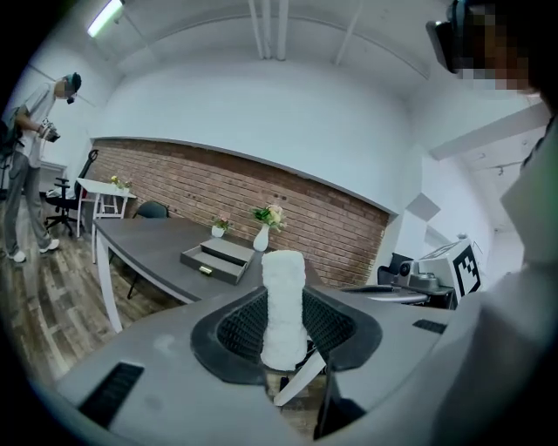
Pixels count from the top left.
Query: The brick wall at (332, 221): more than 2500 millimetres from the lens or not? Reply YES or NO. If it isn't there, say "n/a".
Result: NO
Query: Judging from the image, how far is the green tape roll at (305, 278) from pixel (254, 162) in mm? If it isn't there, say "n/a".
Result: n/a
Query: So how far away from us is the small white fuzzy roll in this picture in mm? If it isn't there, say "n/a".
Result: About 95 millimetres
